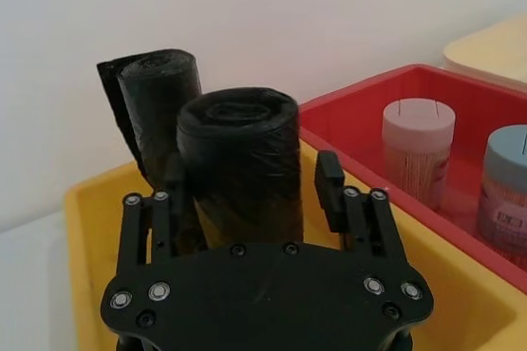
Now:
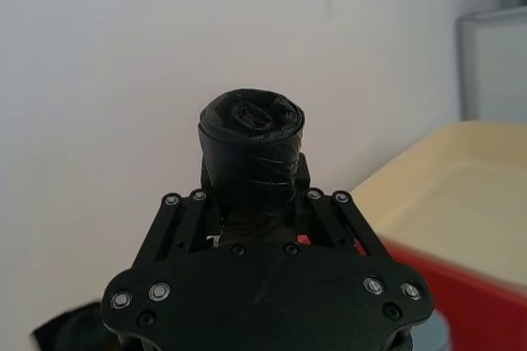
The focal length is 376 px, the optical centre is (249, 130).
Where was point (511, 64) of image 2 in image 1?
out of view
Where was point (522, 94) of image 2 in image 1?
out of view
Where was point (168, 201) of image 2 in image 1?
on the gripper
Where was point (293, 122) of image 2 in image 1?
moved
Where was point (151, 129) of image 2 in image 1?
out of view
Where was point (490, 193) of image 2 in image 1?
out of view
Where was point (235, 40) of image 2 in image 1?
out of view
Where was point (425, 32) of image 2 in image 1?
out of view
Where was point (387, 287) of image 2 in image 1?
on the gripper
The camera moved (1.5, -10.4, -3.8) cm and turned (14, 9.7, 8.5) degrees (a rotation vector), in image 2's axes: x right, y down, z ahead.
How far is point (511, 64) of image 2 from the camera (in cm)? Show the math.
Match in image 1: out of view, so can't triangulate
Estimated depth ≈ 76.1 cm
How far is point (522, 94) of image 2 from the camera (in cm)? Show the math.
Match in image 1: out of view, so can't triangulate
Estimated depth ≈ 76.3 cm
